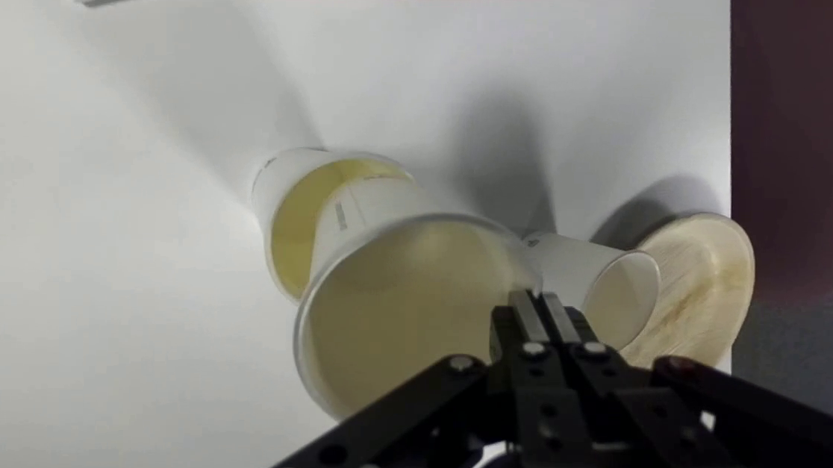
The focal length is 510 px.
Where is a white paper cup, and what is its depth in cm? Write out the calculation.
Location: (575, 266)
Edges: (553, 233), (649, 319)
Apparent size = √((649 − 553)² + (319 − 233)²) = 129 px
Physical size ≈ 9.2 cm
Depth = focal length × physical size ÷ apparent size = 510 × 9.2 ÷ 129 = 36.4 cm
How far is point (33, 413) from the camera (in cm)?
26.7
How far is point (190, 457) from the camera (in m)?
0.321
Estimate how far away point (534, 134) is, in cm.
37.3
